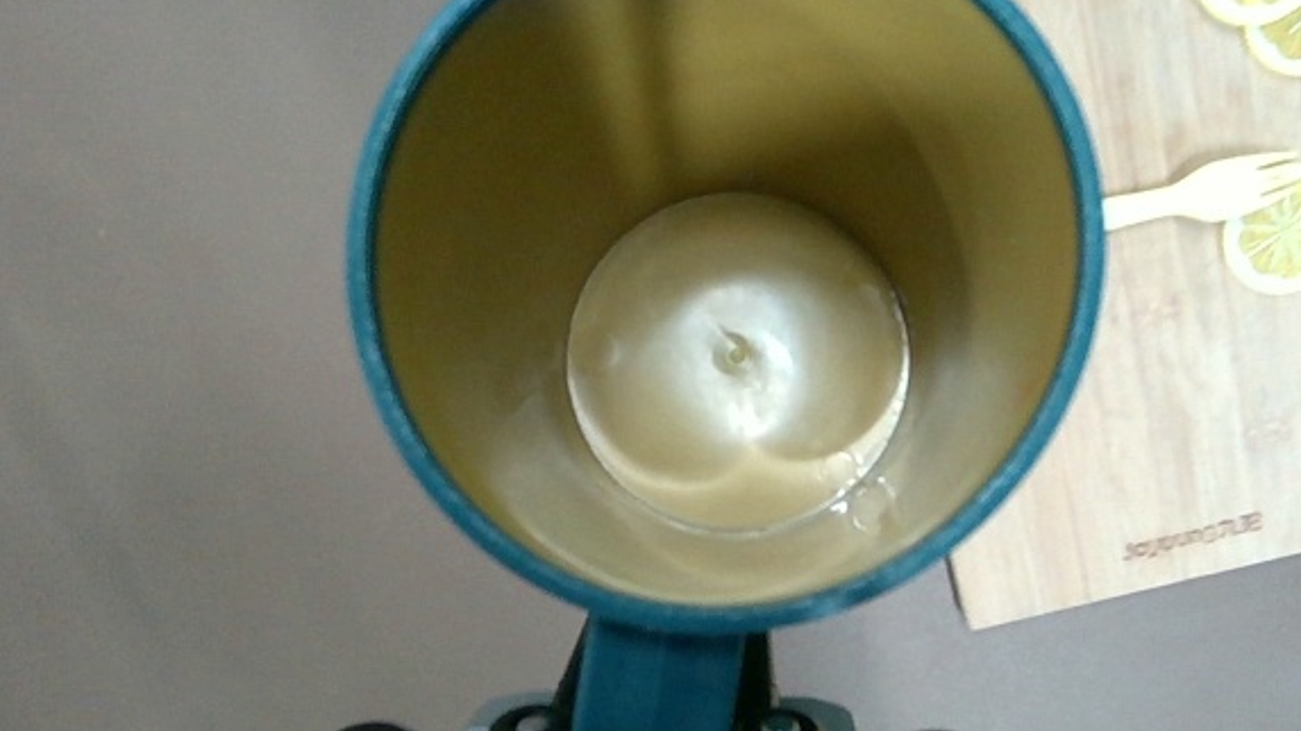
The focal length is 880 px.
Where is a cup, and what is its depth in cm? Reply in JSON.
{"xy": [729, 237], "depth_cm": 18.1}
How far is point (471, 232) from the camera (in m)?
0.129
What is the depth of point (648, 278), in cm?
18.3
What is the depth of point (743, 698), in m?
0.129
